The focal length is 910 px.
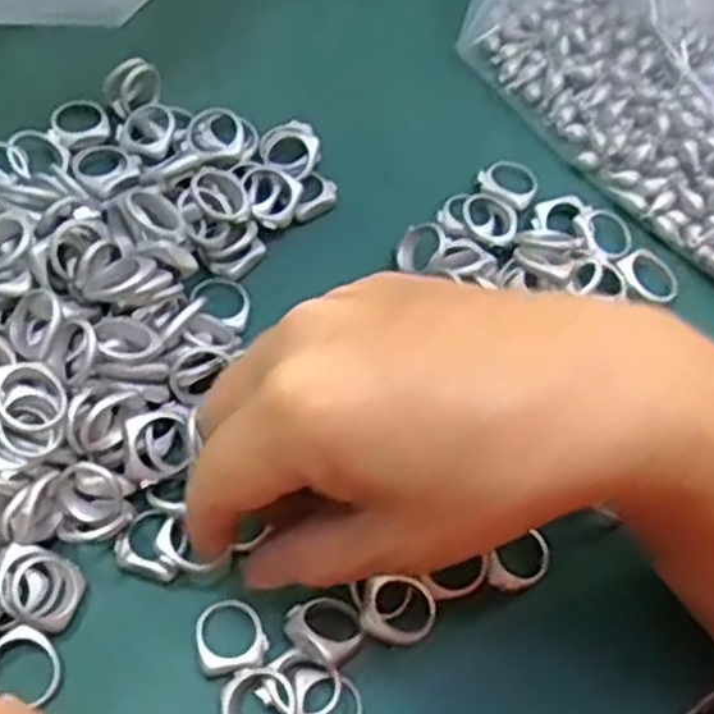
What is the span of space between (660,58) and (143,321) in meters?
0.24

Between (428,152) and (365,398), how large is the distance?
198 millimetres

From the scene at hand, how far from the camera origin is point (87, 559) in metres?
0.27

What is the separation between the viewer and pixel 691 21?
0.38m

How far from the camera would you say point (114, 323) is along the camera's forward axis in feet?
0.94

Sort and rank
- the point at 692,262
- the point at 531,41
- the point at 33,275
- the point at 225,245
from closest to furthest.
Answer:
the point at 33,275
the point at 225,245
the point at 692,262
the point at 531,41

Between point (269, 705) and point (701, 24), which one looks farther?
point (701, 24)

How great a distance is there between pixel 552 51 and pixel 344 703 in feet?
0.90

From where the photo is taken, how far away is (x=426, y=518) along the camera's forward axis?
0.21 meters

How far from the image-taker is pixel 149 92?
1.166 ft

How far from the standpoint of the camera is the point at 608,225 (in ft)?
1.16

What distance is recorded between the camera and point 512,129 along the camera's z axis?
0.38 metres

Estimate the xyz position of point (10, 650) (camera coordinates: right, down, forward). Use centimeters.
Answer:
(-10.0, 8.5, 25.4)

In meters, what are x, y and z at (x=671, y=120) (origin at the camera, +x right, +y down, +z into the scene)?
(0.120, -0.091, 0.363)

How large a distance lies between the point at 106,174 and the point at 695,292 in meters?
0.22

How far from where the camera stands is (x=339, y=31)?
400mm

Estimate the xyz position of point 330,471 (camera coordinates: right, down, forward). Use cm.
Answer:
(-0.6, 2.6, 20.5)

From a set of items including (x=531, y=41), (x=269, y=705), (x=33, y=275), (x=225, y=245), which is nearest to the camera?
(x=269, y=705)

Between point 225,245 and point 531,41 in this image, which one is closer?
point 225,245

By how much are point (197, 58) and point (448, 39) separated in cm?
10.6

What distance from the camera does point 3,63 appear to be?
0.35 meters

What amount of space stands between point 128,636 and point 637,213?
0.24 meters

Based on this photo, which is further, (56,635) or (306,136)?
(306,136)
